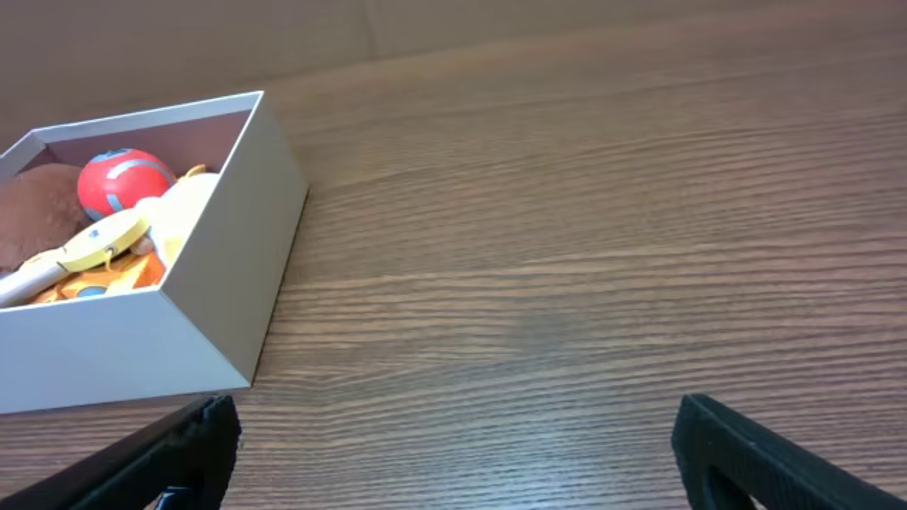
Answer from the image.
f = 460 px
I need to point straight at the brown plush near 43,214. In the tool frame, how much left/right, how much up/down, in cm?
26 cm to the left, 3 cm down
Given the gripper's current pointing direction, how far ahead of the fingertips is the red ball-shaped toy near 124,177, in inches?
9 in
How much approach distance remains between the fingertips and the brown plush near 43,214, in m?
0.20 m
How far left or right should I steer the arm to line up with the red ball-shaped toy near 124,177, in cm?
22 cm to the left
